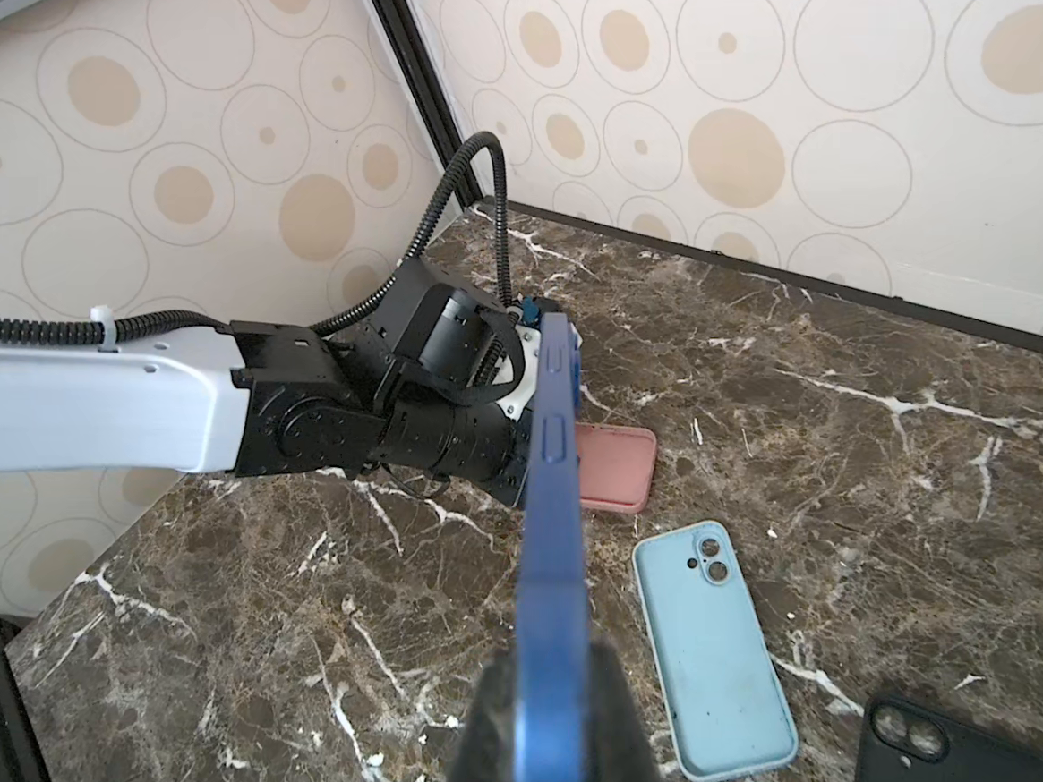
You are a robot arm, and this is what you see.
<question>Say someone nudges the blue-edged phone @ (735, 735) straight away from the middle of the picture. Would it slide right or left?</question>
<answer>right</answer>
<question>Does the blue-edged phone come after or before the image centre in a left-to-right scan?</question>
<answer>after</answer>
